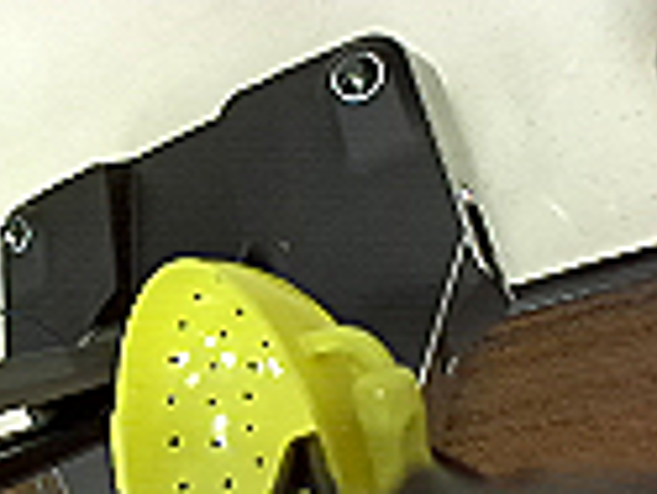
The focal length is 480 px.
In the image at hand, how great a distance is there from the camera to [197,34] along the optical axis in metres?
0.913

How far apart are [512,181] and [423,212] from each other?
1.070ft

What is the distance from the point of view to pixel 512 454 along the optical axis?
693 millimetres

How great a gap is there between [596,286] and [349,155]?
1.379 ft

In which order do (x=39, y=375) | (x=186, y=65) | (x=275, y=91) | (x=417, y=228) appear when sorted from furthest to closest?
(x=186, y=65) → (x=275, y=91) → (x=417, y=228) → (x=39, y=375)

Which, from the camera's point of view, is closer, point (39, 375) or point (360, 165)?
point (39, 375)

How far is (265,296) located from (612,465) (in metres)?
0.688

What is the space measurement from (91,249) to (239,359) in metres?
0.502

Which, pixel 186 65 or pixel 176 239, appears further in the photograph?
pixel 186 65

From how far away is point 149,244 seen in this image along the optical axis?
0.624 m

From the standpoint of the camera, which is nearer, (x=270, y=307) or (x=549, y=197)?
(x=270, y=307)

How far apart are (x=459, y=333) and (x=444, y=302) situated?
7.4 centimetres

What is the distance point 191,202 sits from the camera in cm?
60.5

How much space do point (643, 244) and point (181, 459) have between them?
692 mm

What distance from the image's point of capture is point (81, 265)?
24.16 inches

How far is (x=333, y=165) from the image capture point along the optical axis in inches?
19.45

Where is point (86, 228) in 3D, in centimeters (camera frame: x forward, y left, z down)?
(62.0, 32.9, -2.5)

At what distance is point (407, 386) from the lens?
0.148 meters

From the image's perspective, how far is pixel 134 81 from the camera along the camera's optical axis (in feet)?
3.053

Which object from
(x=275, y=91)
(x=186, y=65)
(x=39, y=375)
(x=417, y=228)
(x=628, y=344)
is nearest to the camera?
(x=39, y=375)

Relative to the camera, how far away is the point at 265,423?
0.187 meters

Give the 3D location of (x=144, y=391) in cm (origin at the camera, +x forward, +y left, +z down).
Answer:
(19.5, 7.8, 6.1)

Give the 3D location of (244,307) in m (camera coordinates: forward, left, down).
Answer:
(0.173, 0.031, 0.022)
